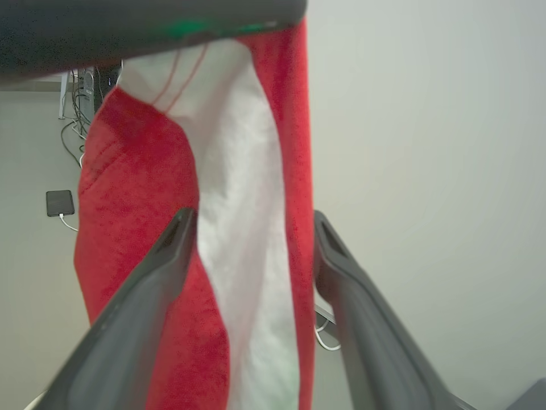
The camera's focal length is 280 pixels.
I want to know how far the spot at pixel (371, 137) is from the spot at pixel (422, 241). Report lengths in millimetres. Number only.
229
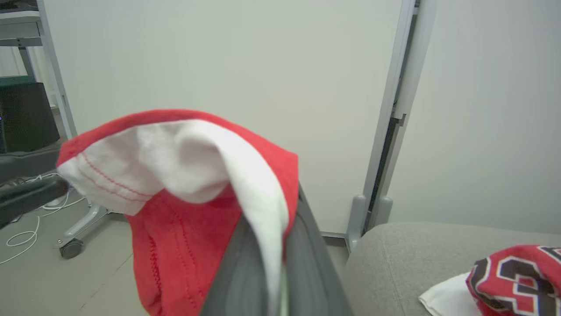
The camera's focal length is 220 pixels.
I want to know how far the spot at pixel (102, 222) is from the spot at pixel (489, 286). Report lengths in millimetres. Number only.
1148
